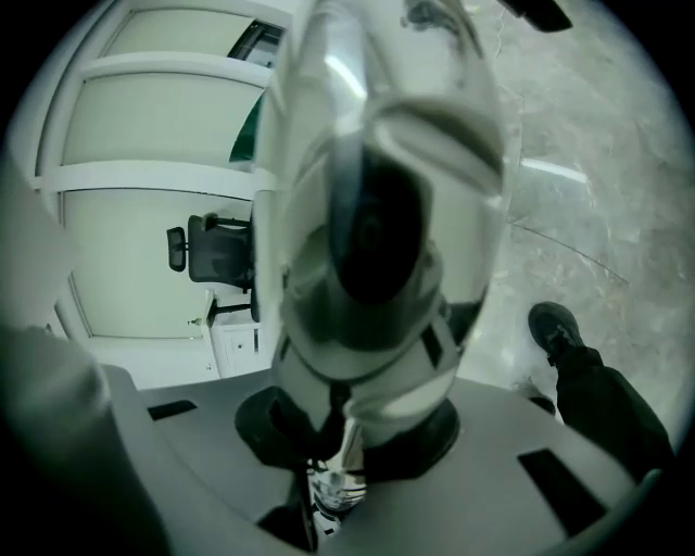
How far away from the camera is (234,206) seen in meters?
1.21

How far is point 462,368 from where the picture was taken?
1.341 feet

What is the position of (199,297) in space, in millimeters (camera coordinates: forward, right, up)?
(1313, -1487, -193)

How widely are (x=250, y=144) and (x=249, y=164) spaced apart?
0.67 metres

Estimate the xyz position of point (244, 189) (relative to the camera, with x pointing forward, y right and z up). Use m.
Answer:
(1.092, -0.818, 0.704)

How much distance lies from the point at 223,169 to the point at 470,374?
1.80 m

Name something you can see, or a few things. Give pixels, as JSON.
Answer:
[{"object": "tube", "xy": [380, 196]}]

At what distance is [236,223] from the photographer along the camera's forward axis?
79.6cm

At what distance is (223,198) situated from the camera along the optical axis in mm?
1124

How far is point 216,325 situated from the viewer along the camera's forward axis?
0.93m

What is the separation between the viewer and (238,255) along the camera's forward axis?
1.07 meters

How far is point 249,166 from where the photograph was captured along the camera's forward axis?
1097 mm

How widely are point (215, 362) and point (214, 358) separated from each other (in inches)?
1.61

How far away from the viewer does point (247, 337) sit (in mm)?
1090
